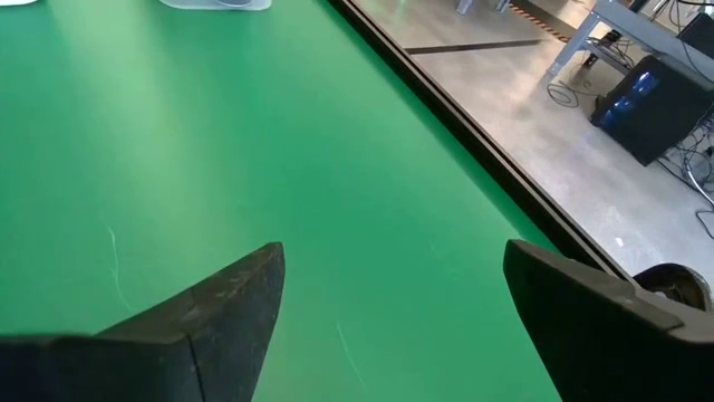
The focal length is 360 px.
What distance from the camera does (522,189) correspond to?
31.6cm

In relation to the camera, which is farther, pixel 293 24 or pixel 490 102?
pixel 490 102

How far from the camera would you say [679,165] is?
2176 mm

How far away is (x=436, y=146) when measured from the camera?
0.344m

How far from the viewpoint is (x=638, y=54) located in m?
2.375

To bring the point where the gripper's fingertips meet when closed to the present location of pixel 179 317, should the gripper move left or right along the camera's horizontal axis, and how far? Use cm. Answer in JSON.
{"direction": "left", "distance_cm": 4.1}

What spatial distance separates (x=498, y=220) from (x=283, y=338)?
19.8 cm

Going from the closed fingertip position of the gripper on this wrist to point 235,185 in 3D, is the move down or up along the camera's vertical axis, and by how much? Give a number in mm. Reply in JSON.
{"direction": "up", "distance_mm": 27}

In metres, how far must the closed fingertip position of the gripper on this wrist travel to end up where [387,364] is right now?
0.121

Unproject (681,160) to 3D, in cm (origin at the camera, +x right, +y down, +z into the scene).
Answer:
(197.5, -22.8, 217.9)

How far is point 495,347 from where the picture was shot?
0.750 ft

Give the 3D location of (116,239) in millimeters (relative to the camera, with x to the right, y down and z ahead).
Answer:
(-137, 24, 206)

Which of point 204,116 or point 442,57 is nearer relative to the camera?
point 204,116

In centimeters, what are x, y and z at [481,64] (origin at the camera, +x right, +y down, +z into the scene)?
(83.8, -88.7, 240.0)

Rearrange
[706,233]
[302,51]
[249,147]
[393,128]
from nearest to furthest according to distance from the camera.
[249,147] → [393,128] → [302,51] → [706,233]

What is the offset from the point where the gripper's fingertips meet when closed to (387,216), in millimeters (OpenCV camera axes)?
(14, -5, 165)

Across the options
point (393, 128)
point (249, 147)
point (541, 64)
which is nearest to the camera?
point (249, 147)

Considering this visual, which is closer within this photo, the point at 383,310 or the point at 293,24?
the point at 383,310

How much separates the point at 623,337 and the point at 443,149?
291 mm

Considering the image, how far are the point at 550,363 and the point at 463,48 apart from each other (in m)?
2.728

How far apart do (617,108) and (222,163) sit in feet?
8.588

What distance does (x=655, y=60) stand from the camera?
2015 millimetres

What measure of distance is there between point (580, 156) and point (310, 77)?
6.866ft

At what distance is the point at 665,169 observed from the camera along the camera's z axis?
7.110 feet

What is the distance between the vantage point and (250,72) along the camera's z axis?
33.9 centimetres

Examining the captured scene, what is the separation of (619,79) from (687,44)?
739 millimetres

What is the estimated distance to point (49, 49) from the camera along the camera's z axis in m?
0.287
